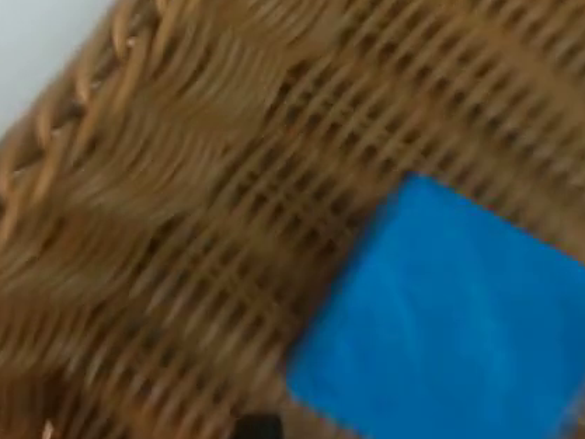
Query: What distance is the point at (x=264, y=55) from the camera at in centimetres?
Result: 20.3 centimetres
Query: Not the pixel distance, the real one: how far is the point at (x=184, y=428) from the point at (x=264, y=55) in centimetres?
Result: 9.3 centimetres
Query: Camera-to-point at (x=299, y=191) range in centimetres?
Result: 21.3 centimetres
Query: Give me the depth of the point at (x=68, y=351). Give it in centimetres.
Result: 21.2 centimetres
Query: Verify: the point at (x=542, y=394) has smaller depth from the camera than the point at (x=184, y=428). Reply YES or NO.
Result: YES
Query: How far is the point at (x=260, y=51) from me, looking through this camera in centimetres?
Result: 20.1 centimetres
